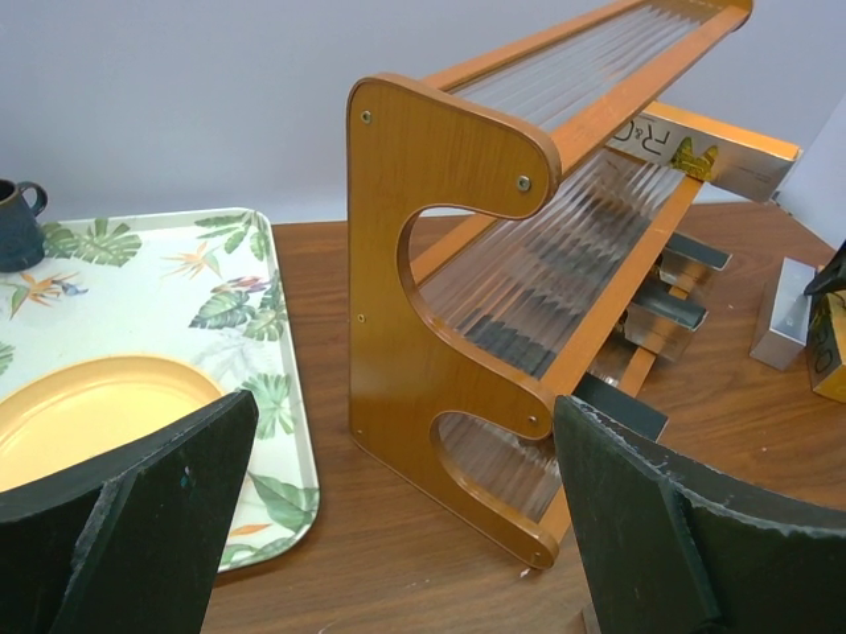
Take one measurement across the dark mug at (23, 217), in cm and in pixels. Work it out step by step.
Physical span ≈ 9.5 cm
Opposite edges: (23, 181), (23, 271)
Span in the image = 271 − 181 = 90 px
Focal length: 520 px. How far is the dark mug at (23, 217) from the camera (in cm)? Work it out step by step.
Distance from the camera = focal length × physical span / span in the image = 520 × 9.5 / 90 = 54.9 cm
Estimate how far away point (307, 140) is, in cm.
63.5
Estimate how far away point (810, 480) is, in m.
0.465
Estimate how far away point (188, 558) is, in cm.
10.5
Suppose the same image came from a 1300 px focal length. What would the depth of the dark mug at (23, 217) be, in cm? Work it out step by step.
Distance from the camera = focal length × physical span / span in the image = 1300 × 9.5 / 90 = 137.2 cm
